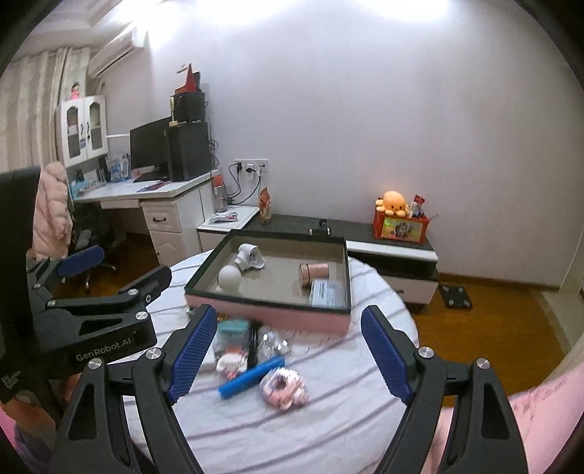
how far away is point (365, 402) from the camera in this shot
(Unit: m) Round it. 0.23m
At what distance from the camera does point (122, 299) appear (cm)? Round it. 10cm
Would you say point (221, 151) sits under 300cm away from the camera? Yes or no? Yes
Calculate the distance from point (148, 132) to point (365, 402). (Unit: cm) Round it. 193cm
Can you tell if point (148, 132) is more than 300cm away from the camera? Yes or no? No
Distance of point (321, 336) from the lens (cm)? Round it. 34cm
